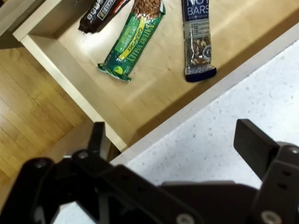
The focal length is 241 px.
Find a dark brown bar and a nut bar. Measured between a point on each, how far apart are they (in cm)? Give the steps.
Dark brown bar: at (106, 10), depth: about 33.1 cm
Nut bar: at (197, 36), depth: about 33.8 cm
Gap across the image: about 13.2 cm
Depth gap = 33.8 - 33.1 = 0.7 cm
Distance = sqrt(gap across the image^2 + depth gap^2) = sqrt(13.2^2 + 0.7^2) = 13.2 cm
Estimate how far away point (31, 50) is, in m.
0.287
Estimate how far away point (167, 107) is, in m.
0.388
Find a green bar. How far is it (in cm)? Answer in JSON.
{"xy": [132, 46], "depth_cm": 34.3}
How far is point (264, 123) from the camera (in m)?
0.229
